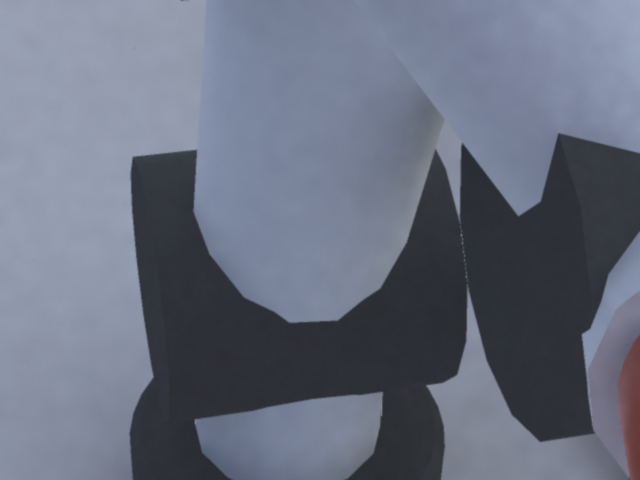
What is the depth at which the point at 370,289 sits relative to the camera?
48.4 centimetres

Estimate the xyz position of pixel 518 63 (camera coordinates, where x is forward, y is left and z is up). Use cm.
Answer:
(32.4, -4.4, 3.9)

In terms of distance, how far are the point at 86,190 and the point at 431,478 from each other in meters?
0.28

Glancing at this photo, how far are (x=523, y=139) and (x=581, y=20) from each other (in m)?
0.03

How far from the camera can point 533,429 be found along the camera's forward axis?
374 mm

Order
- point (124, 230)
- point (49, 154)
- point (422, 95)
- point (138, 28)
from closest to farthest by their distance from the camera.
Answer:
point (422, 95)
point (124, 230)
point (49, 154)
point (138, 28)

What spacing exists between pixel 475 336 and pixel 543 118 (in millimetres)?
351

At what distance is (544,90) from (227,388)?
0.20 m

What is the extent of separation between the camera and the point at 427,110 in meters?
0.40

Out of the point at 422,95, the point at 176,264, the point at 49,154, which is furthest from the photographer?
the point at 49,154

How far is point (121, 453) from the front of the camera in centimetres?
61.1

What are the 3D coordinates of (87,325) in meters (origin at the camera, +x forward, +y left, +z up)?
(0.672, 0.107, -0.039)

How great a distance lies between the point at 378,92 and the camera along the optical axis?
1.239 feet

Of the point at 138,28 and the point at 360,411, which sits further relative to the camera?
the point at 138,28

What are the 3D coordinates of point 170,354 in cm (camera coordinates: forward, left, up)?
(47.9, 4.9, -3.8)

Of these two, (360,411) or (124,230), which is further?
(124,230)

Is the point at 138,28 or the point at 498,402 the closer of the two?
the point at 498,402

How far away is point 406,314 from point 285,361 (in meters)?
0.04

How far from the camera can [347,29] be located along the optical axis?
1.158 feet

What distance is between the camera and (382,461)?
56.5 centimetres

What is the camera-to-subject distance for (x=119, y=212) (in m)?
0.74

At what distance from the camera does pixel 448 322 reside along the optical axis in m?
0.50

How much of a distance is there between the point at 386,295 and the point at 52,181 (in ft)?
1.03
